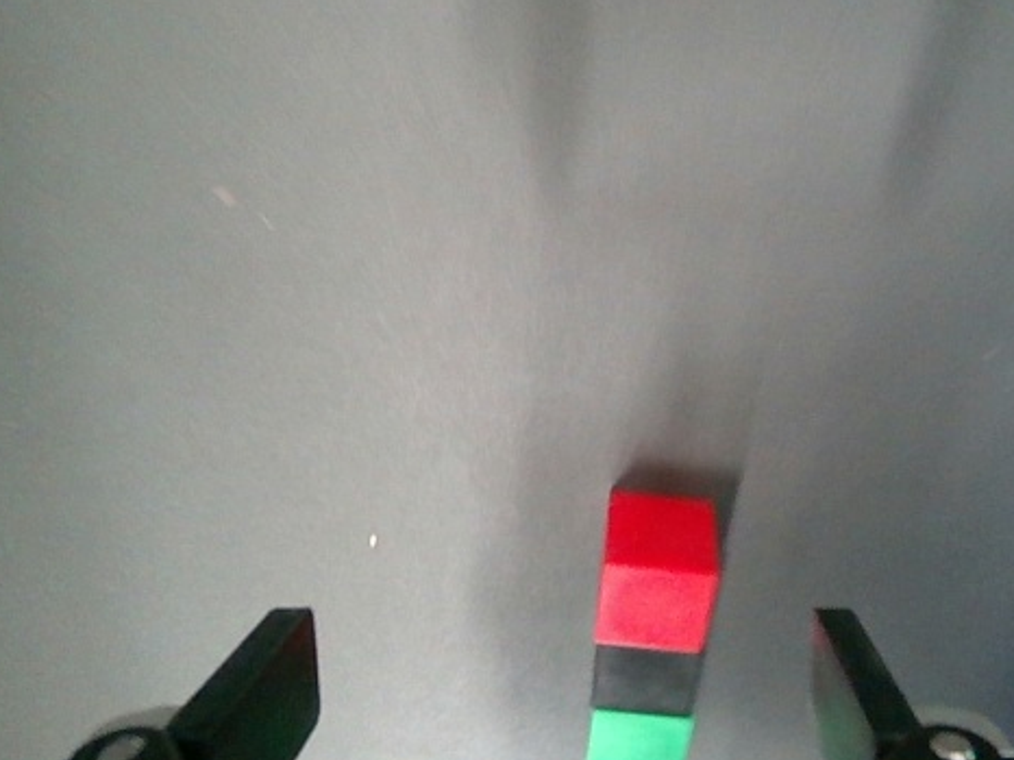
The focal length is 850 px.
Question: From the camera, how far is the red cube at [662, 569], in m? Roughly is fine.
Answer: 0.24

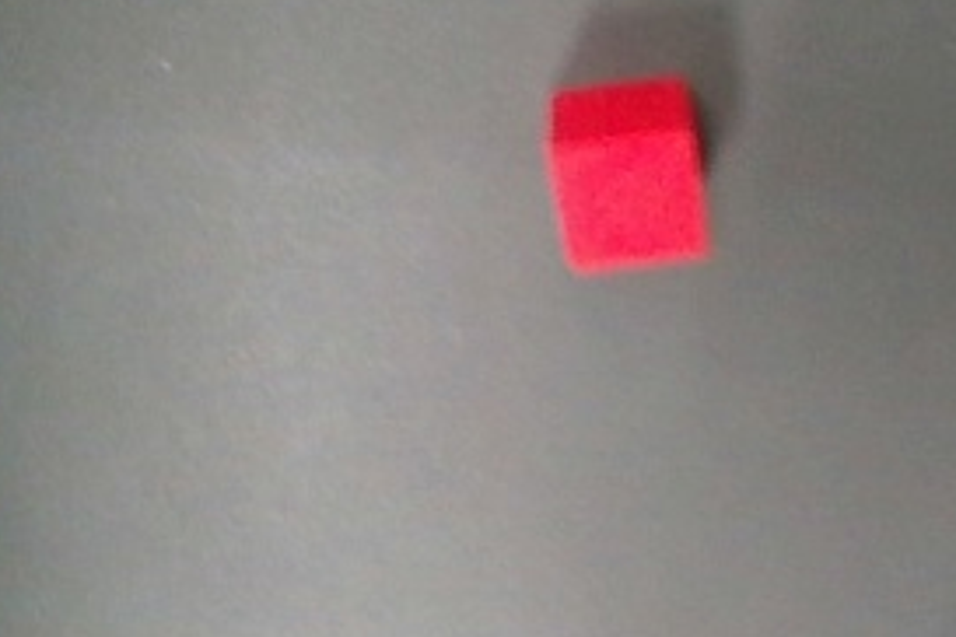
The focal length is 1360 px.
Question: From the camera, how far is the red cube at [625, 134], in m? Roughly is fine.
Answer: 0.32

